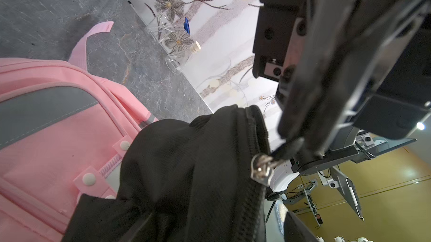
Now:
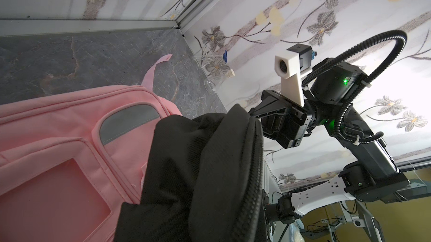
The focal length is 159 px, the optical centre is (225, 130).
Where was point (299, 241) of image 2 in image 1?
[283, 212]
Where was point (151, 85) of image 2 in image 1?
[85, 62]
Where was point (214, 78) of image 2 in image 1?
[177, 54]
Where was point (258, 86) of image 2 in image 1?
[229, 61]
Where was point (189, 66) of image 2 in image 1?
[142, 40]
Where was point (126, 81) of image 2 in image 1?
[40, 58]
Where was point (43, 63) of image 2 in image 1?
out of view
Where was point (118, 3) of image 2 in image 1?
out of view
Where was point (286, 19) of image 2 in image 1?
out of view
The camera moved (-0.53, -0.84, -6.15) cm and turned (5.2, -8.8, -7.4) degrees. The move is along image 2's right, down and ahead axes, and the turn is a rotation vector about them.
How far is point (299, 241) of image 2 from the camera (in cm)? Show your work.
In image 1: (283, 212)
Lens distortion: small, but non-square pixels can throw off triangulation
Depth ≈ 86.0 cm
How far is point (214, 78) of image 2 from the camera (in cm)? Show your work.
In image 1: (177, 54)
Lens distortion: small, but non-square pixels can throw off triangulation
Depth ≈ 73.5 cm
